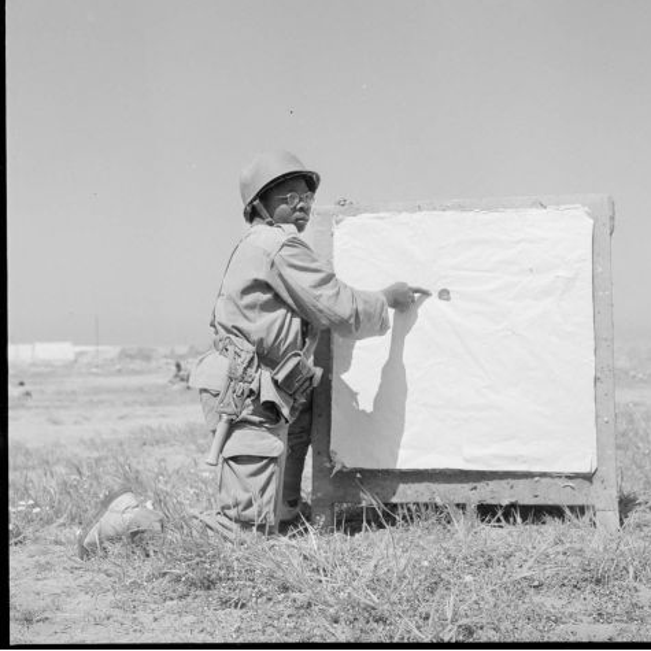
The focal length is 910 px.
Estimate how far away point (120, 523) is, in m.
3.574
